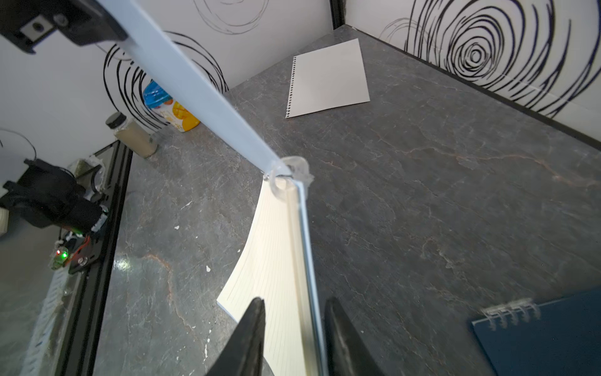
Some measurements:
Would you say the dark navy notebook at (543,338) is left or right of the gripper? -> right
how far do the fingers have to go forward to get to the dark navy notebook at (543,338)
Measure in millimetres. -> approx. 48 mm
